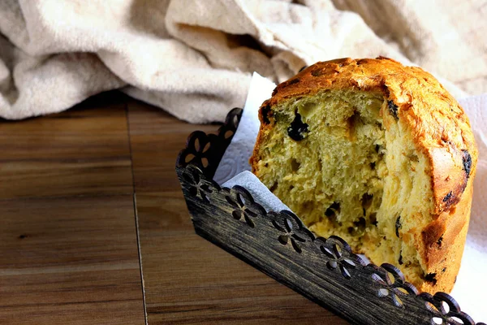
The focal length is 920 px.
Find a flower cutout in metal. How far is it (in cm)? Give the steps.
Pixel: (392, 284)
Edges: (376, 266), (403, 305)
Apparent size = sqrt((403 - 376)**2 + (305 - 266)**2) = 47 px
True size ~ 2.7 cm
Distance from the camera = focal length * true size / apparent size = 920 * 2.7 / 47 = 52.9 cm
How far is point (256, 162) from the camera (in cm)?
61.7
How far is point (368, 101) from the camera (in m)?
0.570
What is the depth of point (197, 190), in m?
0.605
